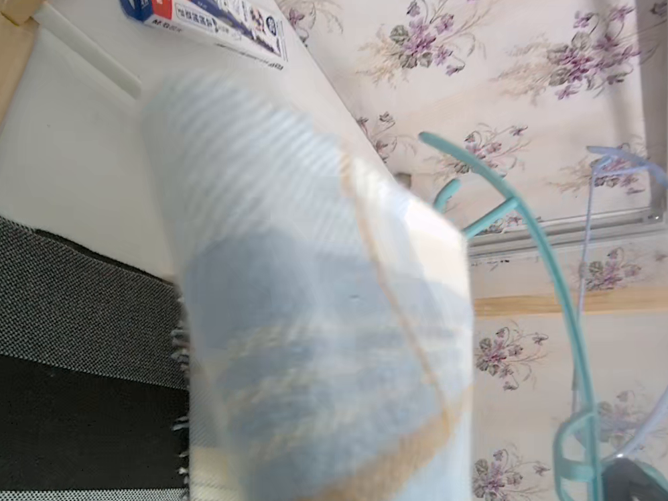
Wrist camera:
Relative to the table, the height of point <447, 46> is 13.8 cm.
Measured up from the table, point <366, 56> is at 4.1 cm.
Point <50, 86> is 0.0 cm above the table.
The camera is 32.1 cm above the table.
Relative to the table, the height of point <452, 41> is 14.5 cm.
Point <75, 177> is 0.0 cm above the table.
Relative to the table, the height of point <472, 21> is 17.5 cm.
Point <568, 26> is 27.0 cm above the table.
